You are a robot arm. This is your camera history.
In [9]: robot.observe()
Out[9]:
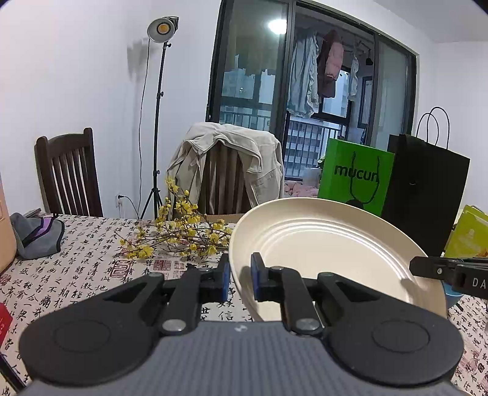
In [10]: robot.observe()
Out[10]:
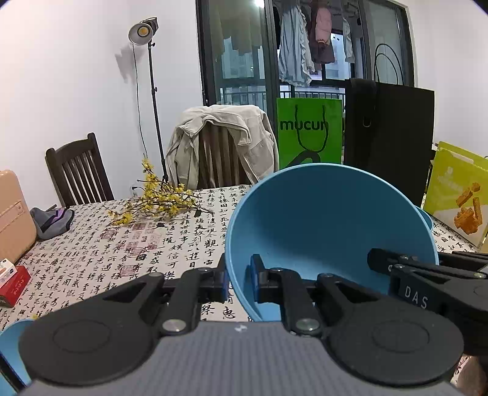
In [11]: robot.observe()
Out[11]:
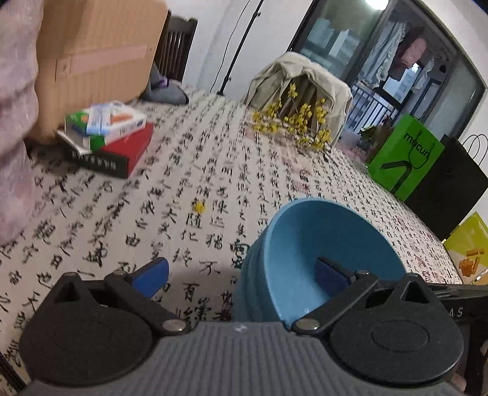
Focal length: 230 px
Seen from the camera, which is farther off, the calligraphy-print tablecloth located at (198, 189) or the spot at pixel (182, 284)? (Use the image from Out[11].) The calligraphy-print tablecloth located at (198, 189)
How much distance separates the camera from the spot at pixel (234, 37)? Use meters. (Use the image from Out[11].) 1.4 m
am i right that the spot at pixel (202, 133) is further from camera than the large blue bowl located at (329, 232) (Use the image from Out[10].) Yes
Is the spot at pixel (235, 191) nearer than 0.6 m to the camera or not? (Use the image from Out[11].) Yes
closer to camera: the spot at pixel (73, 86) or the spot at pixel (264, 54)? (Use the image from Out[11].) The spot at pixel (73, 86)
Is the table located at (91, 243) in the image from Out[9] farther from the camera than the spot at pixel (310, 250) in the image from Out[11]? Yes
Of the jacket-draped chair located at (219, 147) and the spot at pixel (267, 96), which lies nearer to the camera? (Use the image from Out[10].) The jacket-draped chair located at (219, 147)
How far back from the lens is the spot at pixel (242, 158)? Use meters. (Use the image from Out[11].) 0.4 m
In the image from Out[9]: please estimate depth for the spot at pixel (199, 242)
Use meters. 0.5 m
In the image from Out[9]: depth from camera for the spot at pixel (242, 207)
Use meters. 1.3 m
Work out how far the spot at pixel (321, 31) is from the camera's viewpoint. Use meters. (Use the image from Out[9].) 2.1 m
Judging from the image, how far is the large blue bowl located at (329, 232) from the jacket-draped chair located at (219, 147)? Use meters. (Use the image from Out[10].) 1.2 m
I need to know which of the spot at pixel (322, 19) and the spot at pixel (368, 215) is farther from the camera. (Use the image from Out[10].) The spot at pixel (322, 19)
